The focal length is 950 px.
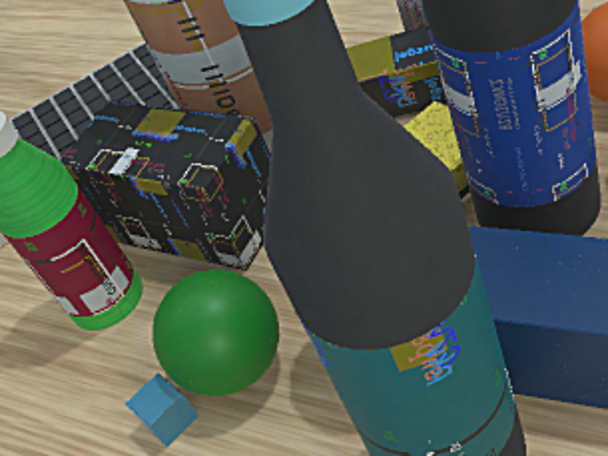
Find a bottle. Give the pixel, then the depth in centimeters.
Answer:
(50, 224), 55.8 centimeters

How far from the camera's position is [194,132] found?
605 millimetres

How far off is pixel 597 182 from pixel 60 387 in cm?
35.0

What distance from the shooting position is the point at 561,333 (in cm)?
43.9

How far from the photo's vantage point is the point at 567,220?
53.9 cm

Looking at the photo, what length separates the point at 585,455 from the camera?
1.517 feet

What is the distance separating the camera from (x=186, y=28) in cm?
58.0

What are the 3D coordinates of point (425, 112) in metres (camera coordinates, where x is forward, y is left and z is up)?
(0.623, -0.080, 0.076)

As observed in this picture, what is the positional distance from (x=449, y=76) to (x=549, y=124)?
5.7 cm

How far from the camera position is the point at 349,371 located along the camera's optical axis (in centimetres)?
37.6

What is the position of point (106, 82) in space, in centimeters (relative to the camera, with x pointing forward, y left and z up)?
(78.7, 16.1, 11.9)

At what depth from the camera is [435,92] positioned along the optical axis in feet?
2.168

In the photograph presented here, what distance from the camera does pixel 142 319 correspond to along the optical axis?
2.028ft

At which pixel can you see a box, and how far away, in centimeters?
(579,315), 43.8 centimeters

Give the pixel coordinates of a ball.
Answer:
(216,333)

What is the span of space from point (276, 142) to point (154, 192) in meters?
0.283
